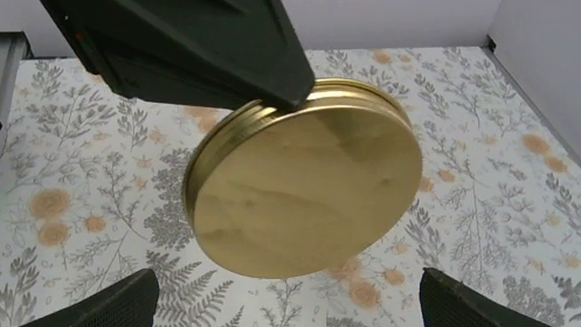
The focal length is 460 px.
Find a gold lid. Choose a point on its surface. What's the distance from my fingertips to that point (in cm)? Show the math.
Where the fingertips would meet: at (287, 279), depth ≈ 14.9 cm
Gold lid: at (292, 192), depth ≈ 15.1 cm
Ahead = object depth - fingertip depth = 15.1 - 14.9 = 0.2 cm
Right of the fingertips ≈ 0.2 cm
Down from the fingertips ≈ -2.8 cm
Total distance = sqrt(ahead^2 + right^2 + down^2) = sqrt(0.2^2 + 0.2^2 + (-2.8)^2) = 2.8 cm
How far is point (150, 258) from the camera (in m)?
0.442
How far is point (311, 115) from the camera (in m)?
0.129
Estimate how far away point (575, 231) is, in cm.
53.0
